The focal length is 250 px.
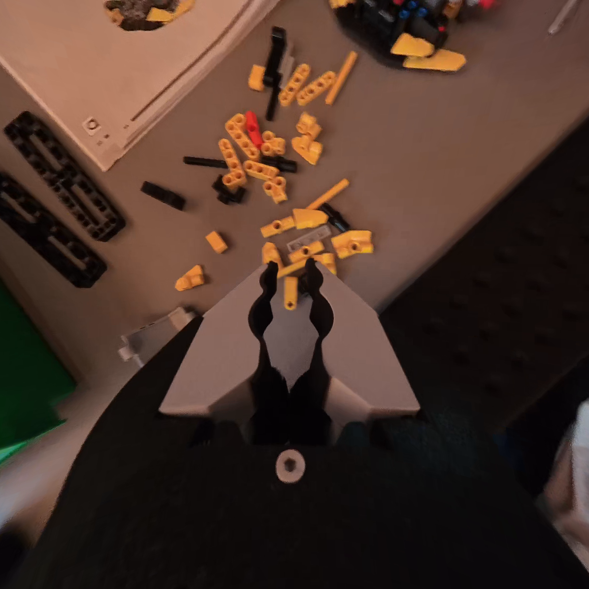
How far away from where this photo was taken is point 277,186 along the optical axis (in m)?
0.173

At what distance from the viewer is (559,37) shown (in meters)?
0.176

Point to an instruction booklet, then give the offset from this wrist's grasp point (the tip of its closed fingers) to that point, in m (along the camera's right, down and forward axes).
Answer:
[95,79], offset (-0.145, -0.142, 0.028)

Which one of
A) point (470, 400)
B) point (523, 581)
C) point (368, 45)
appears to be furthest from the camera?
point (368, 45)

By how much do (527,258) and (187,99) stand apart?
256 millimetres

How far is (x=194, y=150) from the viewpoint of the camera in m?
0.181

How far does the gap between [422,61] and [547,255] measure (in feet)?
0.504

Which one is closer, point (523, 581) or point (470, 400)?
point (523, 581)

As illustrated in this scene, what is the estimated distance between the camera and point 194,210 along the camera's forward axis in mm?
182

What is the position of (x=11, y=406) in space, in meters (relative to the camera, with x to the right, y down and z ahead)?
(-0.156, 0.062, 0.137)

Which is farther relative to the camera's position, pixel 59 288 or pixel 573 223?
pixel 59 288

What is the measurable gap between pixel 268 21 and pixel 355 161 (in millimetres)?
120

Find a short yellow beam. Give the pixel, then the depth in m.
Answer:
[290,292], 0.174 m

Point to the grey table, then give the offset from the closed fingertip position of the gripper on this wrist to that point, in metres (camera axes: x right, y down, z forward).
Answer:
[414, 153], offset (0.087, -0.088, 0.026)

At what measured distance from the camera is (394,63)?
178mm

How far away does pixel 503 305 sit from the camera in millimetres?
154

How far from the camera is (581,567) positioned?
19.5 cm

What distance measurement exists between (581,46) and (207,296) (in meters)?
0.321

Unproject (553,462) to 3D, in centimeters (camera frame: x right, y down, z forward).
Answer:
(24.5, 15.9, 23.4)

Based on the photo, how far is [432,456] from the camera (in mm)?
55
